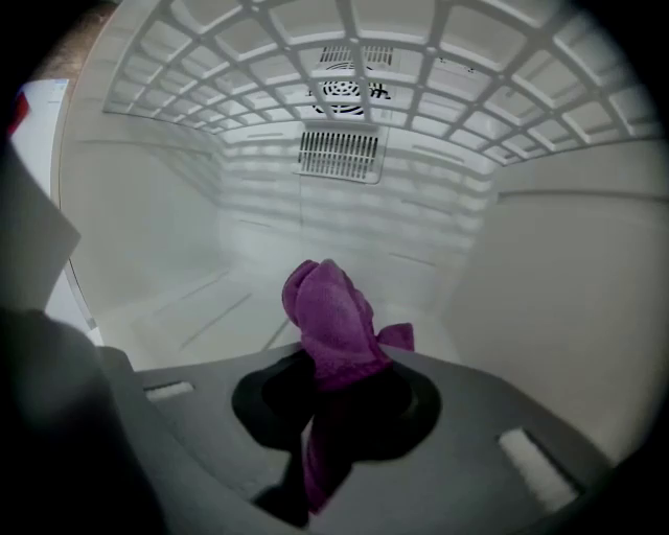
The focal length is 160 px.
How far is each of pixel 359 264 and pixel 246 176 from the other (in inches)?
7.39

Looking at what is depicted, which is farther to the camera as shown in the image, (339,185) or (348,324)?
(339,185)

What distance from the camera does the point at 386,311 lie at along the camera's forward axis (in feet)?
0.59

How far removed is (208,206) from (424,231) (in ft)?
0.92

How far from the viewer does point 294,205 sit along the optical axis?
17.7 cm

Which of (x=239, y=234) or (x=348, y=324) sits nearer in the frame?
(x=348, y=324)

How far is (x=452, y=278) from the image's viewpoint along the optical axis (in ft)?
0.51

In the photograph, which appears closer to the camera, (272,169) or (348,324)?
(348,324)

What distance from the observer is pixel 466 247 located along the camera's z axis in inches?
5.65

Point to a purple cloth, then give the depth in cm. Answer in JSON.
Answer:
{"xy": [332, 324], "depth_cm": 8.3}

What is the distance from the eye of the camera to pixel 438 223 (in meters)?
0.15

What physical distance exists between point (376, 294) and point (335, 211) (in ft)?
0.35

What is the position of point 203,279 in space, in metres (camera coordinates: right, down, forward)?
(-0.193, 0.021, 0.189)

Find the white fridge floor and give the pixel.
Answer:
(208, 312)

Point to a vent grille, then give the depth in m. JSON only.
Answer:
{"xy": [340, 155], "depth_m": 0.149}

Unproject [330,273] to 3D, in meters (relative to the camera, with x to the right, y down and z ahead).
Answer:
(-0.004, 0.005, 0.098)

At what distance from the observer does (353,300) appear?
0.09m

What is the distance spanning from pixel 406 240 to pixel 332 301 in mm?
116

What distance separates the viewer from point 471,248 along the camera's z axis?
0.14m

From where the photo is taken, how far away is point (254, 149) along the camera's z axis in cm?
16.3
